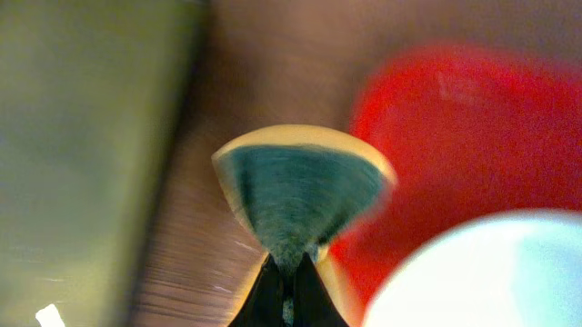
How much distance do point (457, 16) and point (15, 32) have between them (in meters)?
0.274

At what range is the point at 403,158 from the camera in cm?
16.4

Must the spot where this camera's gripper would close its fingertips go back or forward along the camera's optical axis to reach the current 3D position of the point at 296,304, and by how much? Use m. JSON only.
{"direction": "back", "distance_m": 0.029}

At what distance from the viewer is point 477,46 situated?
0.543ft

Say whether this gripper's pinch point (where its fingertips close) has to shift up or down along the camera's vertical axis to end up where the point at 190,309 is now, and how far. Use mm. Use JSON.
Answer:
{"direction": "down", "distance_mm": 52}

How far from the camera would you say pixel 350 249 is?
0.165 metres

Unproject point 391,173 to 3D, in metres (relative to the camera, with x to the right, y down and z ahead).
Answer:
(0.056, 0.005, 0.165)

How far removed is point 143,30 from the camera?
0.591ft

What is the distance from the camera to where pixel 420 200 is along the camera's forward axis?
16.3 centimetres

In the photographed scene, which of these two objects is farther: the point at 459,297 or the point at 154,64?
the point at 154,64

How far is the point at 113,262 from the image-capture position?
0.175 metres

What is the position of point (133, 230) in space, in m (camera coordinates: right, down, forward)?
(-0.094, 0.039, 0.175)

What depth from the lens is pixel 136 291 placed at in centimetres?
17.5

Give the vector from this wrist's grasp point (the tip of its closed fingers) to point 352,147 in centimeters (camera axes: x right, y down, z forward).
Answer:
(3.5, -4.3, 7.1)

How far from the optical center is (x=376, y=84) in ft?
0.553

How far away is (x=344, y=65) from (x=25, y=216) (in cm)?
21.6

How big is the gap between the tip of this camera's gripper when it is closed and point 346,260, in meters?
0.079

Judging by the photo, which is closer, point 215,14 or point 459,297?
point 459,297

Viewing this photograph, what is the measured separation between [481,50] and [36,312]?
304mm

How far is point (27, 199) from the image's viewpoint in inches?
7.14

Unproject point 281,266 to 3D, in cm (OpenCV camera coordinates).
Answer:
(-0.3, 2.8, 8.1)

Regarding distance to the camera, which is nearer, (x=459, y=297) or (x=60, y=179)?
(x=459, y=297)

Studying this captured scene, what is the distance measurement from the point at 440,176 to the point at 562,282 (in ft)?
0.268

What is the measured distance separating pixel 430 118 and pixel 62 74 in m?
0.225

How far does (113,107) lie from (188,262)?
0.105 metres
